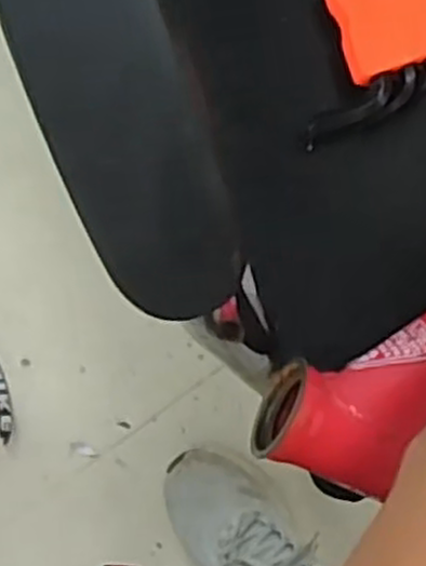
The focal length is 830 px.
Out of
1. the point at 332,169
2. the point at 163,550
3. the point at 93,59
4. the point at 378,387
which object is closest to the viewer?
the point at 93,59

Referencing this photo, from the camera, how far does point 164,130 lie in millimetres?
234

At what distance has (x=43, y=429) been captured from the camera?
88.7 centimetres

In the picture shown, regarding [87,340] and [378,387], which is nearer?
[378,387]

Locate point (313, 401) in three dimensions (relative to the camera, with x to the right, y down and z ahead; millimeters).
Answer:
(43, 51, 353)

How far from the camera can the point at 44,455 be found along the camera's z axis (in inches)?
34.75

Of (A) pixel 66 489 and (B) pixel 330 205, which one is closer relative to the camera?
(B) pixel 330 205

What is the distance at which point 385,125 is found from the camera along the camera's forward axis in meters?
0.413

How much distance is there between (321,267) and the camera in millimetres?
427

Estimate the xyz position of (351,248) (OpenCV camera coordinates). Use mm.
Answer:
(72, -18, 425)

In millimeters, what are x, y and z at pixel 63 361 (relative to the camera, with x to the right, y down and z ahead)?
(-158, 84, 896)

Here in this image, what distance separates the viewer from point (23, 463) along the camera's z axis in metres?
0.883

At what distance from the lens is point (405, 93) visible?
396mm

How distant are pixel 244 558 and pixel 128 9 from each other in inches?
24.85

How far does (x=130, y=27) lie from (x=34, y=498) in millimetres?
737

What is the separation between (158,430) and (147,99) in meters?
0.675

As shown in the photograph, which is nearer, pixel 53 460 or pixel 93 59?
pixel 93 59

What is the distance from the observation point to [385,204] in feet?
1.382

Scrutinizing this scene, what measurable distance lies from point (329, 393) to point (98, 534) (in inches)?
23.15

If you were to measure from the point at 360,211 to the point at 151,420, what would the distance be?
1.666ft

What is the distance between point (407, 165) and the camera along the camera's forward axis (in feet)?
1.367

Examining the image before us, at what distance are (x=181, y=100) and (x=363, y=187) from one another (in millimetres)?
205

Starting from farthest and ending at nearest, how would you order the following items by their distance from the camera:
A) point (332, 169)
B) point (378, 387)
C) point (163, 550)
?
point (163, 550) > point (332, 169) > point (378, 387)
